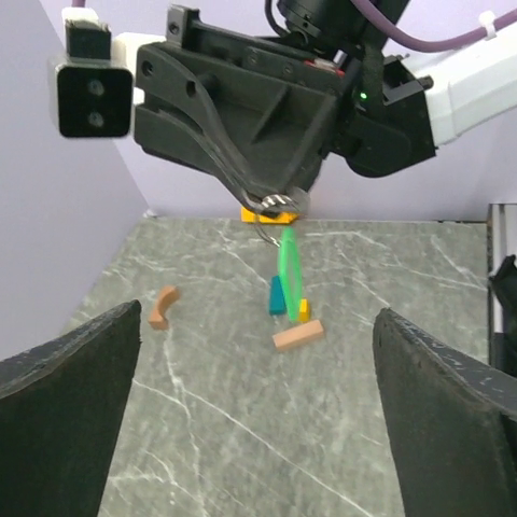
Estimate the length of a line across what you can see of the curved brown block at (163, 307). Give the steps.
Physical size ≈ 8.4 cm
Edges: (155, 329), (173, 285)
Size in the image = √((173 − 155)² + (329 − 285)²) = 48 px
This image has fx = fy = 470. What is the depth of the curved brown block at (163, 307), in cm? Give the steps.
Depth = focal length × physical size / size in the image = 470 × 8.4 / 48 = 82.2 cm
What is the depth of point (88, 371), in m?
0.109
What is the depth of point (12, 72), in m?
0.722
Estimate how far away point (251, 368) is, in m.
0.687
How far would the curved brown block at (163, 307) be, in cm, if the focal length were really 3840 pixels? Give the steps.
Depth = focal length × physical size / size in the image = 3840 × 8.4 / 48 = 672.0 cm
